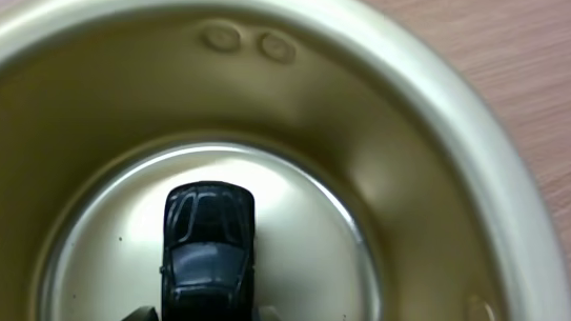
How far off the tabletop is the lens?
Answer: 0.152 m
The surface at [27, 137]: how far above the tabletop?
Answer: 0.043 m
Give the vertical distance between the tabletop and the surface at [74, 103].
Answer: 0.043 m
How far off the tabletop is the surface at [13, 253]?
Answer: 0.021 m
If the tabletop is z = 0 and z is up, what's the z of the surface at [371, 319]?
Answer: 0.000 m
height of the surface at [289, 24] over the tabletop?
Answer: 0.065 m
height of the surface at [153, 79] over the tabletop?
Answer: 0.040 m
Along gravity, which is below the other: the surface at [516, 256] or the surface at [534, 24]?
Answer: The surface at [534, 24]
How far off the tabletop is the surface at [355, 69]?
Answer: 0.062 m
